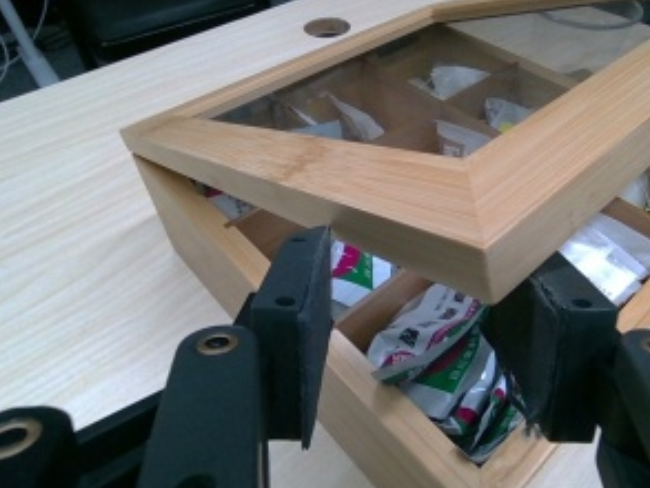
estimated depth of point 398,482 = 17 centimetres.
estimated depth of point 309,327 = 8 centimetres.
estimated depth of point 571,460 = 20 centimetres.
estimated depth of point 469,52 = 30 centimetres.
